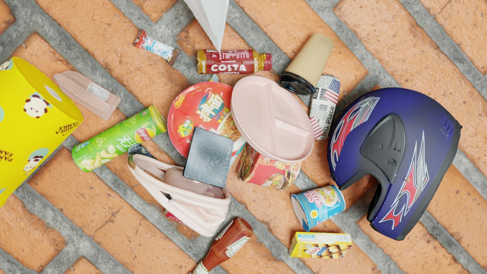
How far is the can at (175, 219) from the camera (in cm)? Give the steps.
Opposite edges: (164, 211), (210, 236)
Actual span across the line of sight: about 12.9 cm
Apparent span = sqrt((210 - 164)^2 + (236 - 211)^2) = 52 px
Focal length: about 350 px
Distance = focal length * actual span / apparent span = 350 * 12.9 / 52 = 86.8 cm
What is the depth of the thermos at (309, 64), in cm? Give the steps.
Opposite edges: (318, 33), (294, 93)
Actual span across the line of sight: about 15.3 cm
Apparent span = sqrt((318 - 294)^2 + (93 - 33)^2) = 65 px
Distance = focal length * actual span / apparent span = 350 * 15.3 / 65 = 82.4 cm
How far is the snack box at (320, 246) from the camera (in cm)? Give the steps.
Opposite edges: (290, 244), (351, 246)
Actual span across the line of sight: about 15.4 cm
Apparent span = sqrt((351 - 290)^2 + (246 - 244)^2) = 61 px
Distance = focal length * actual span / apparent span = 350 * 15.4 / 61 = 88.4 cm
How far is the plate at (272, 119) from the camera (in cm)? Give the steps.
Opposite edges: (240, 79), (304, 160)
Actual span across the line of sight: about 23.3 cm
Apparent span = sqrt((304 - 240)^2 + (160 - 79)^2) = 103 px
Distance = focal length * actual span / apparent span = 350 * 23.3 / 103 = 79.2 cm
